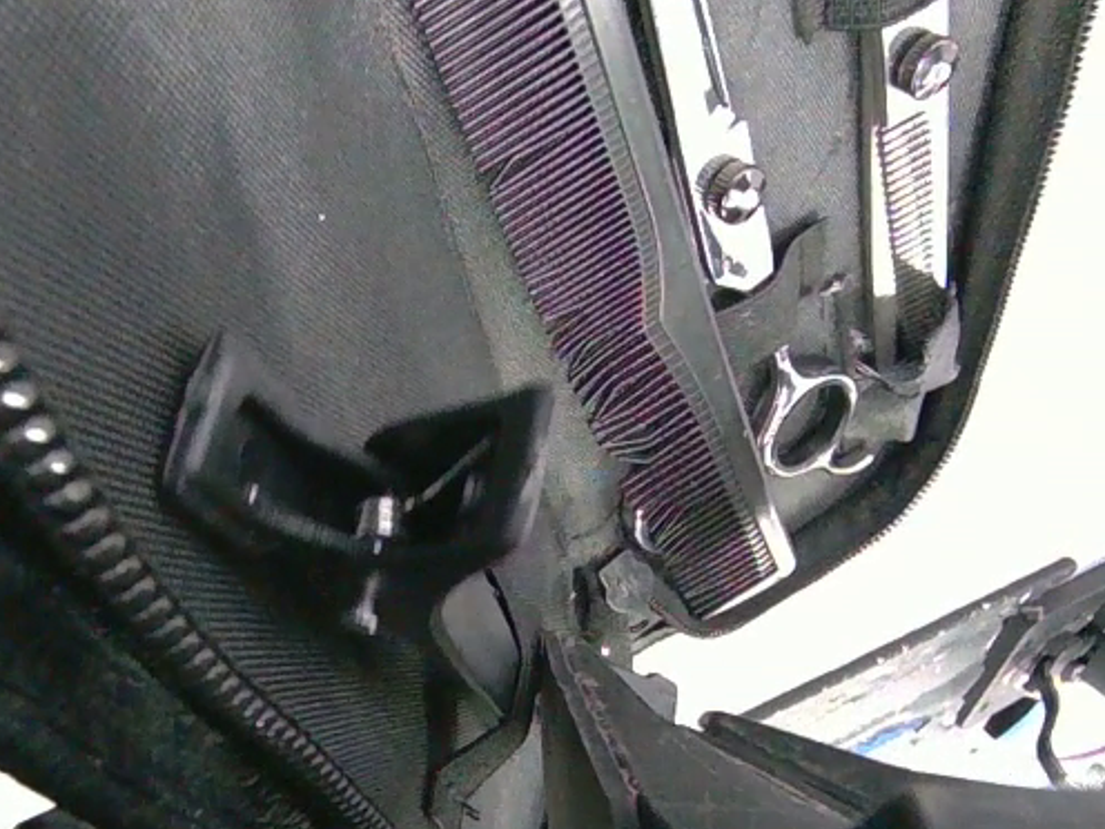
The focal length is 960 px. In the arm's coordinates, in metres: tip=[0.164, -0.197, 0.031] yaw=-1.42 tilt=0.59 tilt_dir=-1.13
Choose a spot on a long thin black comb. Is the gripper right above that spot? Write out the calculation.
Long thin black comb: at (509, 34)
Where the gripper would land: (364, 557)
Offset right in the picture ≈ 0.025 m
Offset up in the picture ≈ 0.079 m
Picture right, in the arm's axes = (cos(yaw), sin(yaw)) = (cos(-1.42), sin(-1.42)) = (0.150, -0.989)
Picture up, in the arm's axes = (-sin(yaw), cos(yaw)) = (0.989, 0.150)
Move = offset right * picture right + offset up * picture up = 0.025 * (0.150, -0.989) + 0.079 * (0.989, 0.150) = (0.082, -0.013) m
New position = tip + move = (0.164, -0.197) + (0.082, -0.013) = (0.246, -0.210) m
Distance to move = sqrt(0.082^2 + (-0.013)^2) = 0.083 m
Lined up (within 0.02 m)? 0.083 >= 0.02, so no
